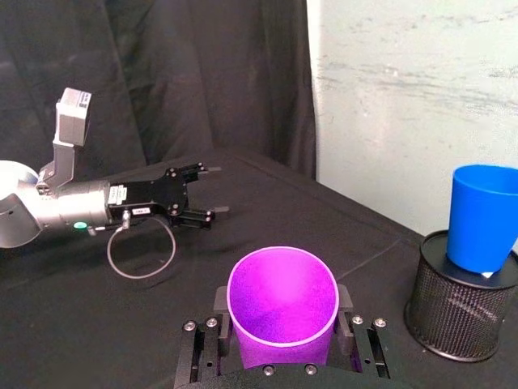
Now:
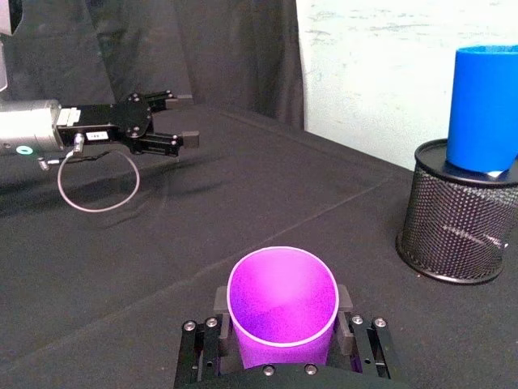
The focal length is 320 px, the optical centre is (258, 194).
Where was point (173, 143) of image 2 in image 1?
[207, 219]
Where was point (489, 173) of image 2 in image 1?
[482, 273]
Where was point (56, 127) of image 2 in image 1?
[107, 206]
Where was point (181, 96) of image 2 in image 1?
[212, 169]
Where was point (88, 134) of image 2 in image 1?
[134, 210]
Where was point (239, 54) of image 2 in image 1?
[256, 101]
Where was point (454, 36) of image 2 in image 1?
[458, 99]
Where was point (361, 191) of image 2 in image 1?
[372, 256]
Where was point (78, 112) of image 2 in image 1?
[125, 190]
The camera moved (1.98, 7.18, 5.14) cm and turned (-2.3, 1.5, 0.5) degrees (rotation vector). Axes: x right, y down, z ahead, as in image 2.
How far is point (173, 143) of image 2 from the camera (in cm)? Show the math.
Match in image 1: (207, 219)
Lens distortion: small
Corrected for the turn = (207, 219) rotated by (2.3, -1.5, -0.5) degrees = (199, 207)
Disparity in y = 207 - 143 = 64 px
Pixels from centre = 207 - 194 = 13 px
Depth = (focal length * move down - pixels from centre * move ahead) / disparity = (320 * 7.18 - 13 * 5.14) / 64 = (2297.6 - 66.82) / 64 = 2230.78 / 64 = 34.9 cm
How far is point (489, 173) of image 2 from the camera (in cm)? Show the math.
Match in image 1: (482, 273)
Lens distortion: small
Corrected for the turn = (482, 273) rotated by (2.3, -1.5, -0.5) degrees = (468, 256)
Disparity in y = 256 - 173 = 83 px
Pixels from centre = 256 - 194 = 62 px
Depth = (focal length * move down - pixels from centre * move ahead) / disparity = (320 * 7.18 - 62 * 5.14) / 83 = (2297.6 - 318.68) / 83 = 1978.92 / 83 = 23.8 cm
